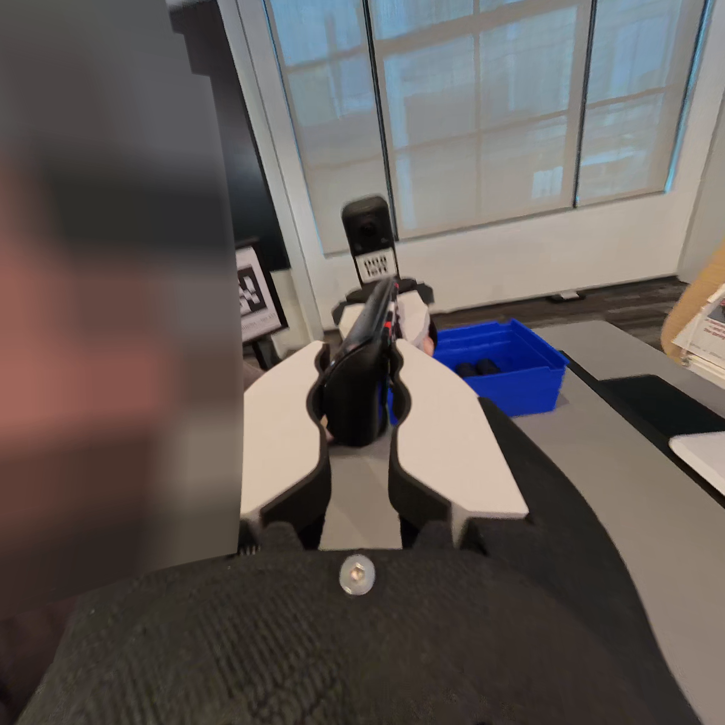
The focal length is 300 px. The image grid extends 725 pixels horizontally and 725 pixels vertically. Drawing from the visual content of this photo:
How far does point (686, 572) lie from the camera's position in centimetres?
29.8

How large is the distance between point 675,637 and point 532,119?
3.242m

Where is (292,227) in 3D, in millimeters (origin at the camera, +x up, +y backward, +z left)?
(1215, -2746, 629)

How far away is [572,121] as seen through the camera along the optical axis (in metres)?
2.409

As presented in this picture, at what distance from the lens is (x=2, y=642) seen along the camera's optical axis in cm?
21.4

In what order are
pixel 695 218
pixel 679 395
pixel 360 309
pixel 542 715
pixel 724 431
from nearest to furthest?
pixel 542 715 < pixel 360 309 < pixel 724 431 < pixel 679 395 < pixel 695 218

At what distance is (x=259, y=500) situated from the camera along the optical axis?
0.216 feet

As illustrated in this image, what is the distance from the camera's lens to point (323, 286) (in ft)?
9.905

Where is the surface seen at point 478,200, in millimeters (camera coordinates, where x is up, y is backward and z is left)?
(1431, -2684, -1025)

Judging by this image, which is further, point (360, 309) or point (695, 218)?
point (695, 218)

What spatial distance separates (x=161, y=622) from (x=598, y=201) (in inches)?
142.22

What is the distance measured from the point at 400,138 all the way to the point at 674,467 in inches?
114.40

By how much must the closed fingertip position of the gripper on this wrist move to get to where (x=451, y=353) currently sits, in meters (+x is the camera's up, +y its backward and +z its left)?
(0.014, -0.544, -0.203)

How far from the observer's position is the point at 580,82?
90.52 inches

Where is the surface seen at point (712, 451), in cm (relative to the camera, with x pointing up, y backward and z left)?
(-11.7, -40.1, -46.2)

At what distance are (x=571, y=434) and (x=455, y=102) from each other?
9.558 feet

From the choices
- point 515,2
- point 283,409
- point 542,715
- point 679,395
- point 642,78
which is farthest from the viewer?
point 642,78

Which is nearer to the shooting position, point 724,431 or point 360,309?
point 360,309

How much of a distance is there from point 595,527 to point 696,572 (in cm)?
40.4

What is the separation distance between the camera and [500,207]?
270.2 cm

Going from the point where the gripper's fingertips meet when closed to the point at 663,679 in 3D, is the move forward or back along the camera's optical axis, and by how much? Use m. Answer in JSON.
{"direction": "back", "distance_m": 0.103}

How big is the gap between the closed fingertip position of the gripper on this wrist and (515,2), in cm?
337.0

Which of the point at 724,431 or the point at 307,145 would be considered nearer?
the point at 724,431

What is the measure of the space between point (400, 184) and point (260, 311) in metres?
2.248

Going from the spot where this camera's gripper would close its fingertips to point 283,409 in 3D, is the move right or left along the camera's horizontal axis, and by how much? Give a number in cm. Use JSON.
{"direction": "left", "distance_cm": 2.2}

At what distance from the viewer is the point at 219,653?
0.137 ft

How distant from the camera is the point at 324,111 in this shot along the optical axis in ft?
8.074
